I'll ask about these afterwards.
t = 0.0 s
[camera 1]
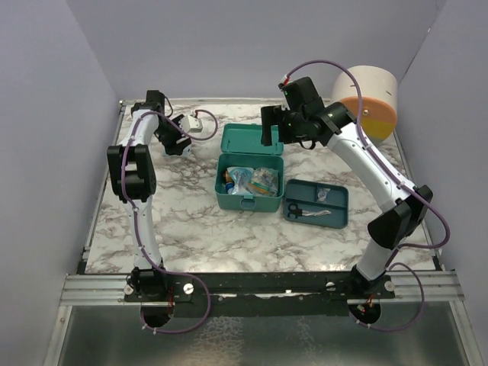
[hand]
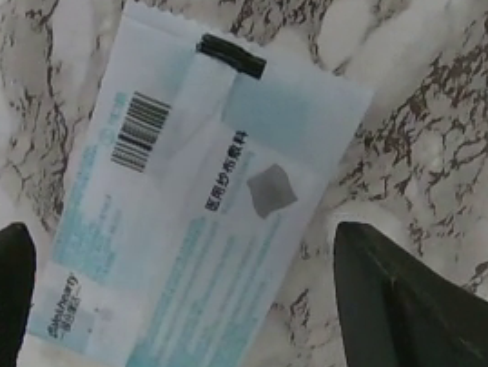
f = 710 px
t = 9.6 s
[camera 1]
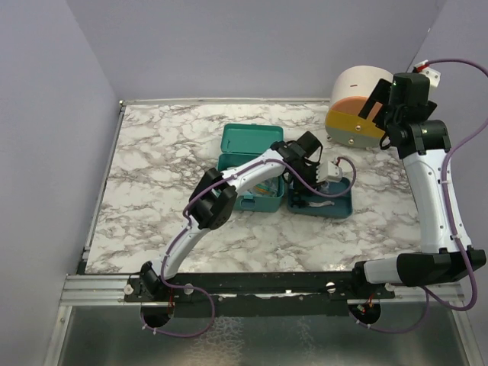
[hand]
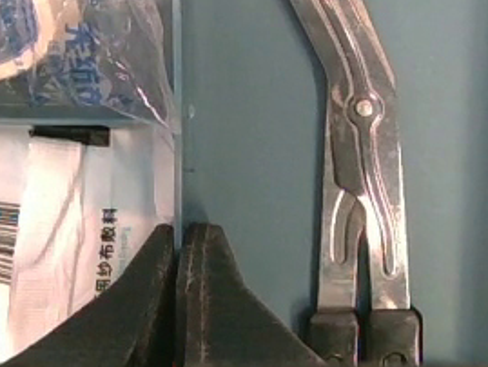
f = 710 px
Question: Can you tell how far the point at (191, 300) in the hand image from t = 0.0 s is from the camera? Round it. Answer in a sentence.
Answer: The camera is separated from the point at (191, 300) in the hand image from t = 0.0 s by 19 centimetres.

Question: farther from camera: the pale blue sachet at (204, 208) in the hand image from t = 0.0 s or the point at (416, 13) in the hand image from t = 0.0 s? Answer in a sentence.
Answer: Between the point at (416, 13) in the hand image from t = 0.0 s and the pale blue sachet at (204, 208) in the hand image from t = 0.0 s, the one that lies farther from the camera is the pale blue sachet at (204, 208) in the hand image from t = 0.0 s.

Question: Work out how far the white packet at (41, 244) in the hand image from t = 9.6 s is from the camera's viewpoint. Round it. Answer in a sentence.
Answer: Seen from the camera, the white packet at (41, 244) in the hand image from t = 9.6 s lies at a depth of 15 centimetres.

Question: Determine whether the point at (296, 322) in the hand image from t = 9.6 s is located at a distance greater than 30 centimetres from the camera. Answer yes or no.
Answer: No

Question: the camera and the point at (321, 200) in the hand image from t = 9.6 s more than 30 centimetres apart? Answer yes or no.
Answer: No

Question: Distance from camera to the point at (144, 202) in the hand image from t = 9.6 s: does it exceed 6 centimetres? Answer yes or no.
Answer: Yes

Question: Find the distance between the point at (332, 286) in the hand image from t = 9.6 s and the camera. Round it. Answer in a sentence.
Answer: The depth of the point at (332, 286) in the hand image from t = 9.6 s is 16 centimetres.

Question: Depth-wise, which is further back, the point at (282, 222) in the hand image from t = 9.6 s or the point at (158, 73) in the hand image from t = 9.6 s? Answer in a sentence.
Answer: Of the point at (282, 222) in the hand image from t = 9.6 s and the point at (158, 73) in the hand image from t = 9.6 s, the more remote from the camera is the point at (282, 222) in the hand image from t = 9.6 s.

